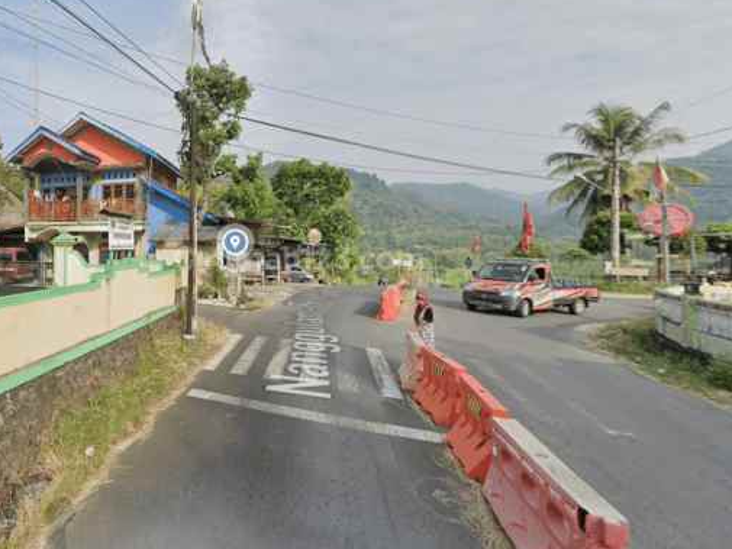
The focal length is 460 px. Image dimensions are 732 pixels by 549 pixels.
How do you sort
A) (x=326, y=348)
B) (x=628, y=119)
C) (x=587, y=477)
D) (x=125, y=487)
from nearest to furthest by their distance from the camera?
(x=125, y=487), (x=587, y=477), (x=326, y=348), (x=628, y=119)

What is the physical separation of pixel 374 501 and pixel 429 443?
5.56ft

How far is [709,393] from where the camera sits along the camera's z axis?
8.89 meters

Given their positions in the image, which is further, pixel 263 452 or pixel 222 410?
pixel 222 410

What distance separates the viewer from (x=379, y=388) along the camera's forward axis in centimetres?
833

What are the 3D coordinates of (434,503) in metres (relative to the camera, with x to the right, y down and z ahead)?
(0.60, 2.19, 4.65)

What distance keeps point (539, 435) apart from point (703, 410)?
3.17 meters

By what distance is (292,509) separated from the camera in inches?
168

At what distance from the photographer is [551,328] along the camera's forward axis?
49.4 ft

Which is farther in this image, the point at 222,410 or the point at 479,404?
the point at 222,410

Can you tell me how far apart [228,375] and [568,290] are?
45.9ft

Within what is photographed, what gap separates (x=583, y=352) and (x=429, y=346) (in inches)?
217

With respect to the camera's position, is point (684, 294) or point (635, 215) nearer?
point (684, 294)

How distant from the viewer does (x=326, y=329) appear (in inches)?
545

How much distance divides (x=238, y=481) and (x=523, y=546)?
8.74 feet

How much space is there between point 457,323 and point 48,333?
11.7m

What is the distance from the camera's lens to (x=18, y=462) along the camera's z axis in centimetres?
465

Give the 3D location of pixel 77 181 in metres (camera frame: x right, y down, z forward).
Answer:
(-15.03, -4.81, 21.94)

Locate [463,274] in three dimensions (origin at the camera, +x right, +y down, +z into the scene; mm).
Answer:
(9269, -66, 48559)

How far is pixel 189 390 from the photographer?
778cm

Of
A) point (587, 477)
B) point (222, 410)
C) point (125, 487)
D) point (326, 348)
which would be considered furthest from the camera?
point (326, 348)

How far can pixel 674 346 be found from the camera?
1157 centimetres

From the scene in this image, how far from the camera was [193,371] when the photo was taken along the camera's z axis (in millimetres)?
8957
